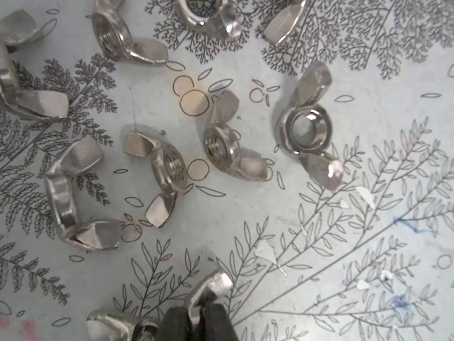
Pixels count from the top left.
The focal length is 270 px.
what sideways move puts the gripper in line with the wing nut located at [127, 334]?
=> That's 0.021 meters to the left.
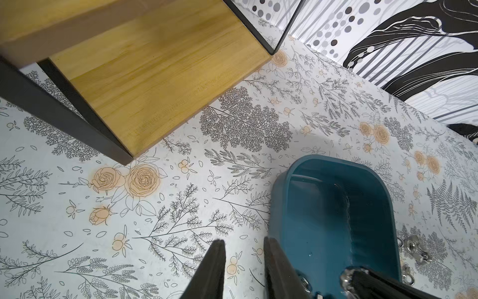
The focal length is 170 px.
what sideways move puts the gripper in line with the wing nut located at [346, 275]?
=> That's 0.106 meters to the right.
